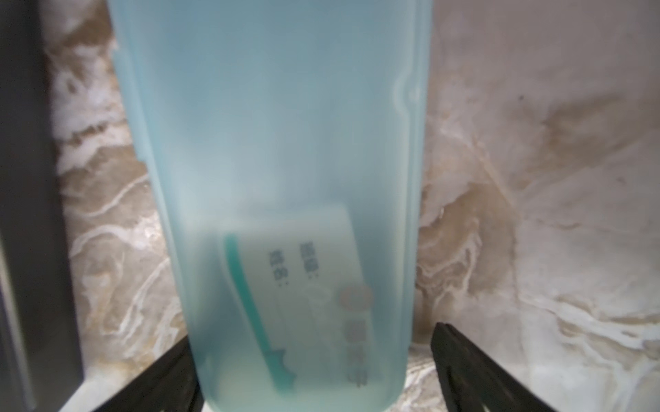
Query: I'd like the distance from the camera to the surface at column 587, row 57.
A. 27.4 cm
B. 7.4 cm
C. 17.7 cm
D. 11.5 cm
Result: B. 7.4 cm
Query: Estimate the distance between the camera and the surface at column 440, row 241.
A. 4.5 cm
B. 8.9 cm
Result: B. 8.9 cm
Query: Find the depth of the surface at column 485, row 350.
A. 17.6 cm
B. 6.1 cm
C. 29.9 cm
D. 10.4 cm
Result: D. 10.4 cm
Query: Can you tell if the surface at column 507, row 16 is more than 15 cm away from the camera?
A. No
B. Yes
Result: A. No
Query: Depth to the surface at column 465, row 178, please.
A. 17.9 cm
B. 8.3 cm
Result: B. 8.3 cm
